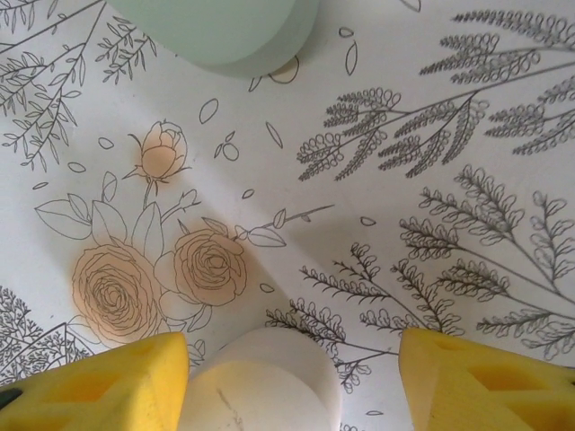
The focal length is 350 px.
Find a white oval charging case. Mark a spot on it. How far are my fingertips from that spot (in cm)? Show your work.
Where the fingertips would meet: pixel (294, 348), depth ≈ 9.3 cm
White oval charging case: pixel (260, 386), depth ≈ 8.5 cm
Forward = object depth - fingertip depth = 8.5 - 9.3 = -0.8 cm
Right of the fingertips ≈ -0.8 cm
Down from the fingertips ≈ 0.6 cm
Distance = √(forward² + right² + down²) = √((-0.8)² + (-0.8)² + 0.6²) = 1.3 cm
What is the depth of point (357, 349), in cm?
10.5
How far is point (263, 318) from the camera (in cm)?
11.2
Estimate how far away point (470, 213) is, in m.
0.090
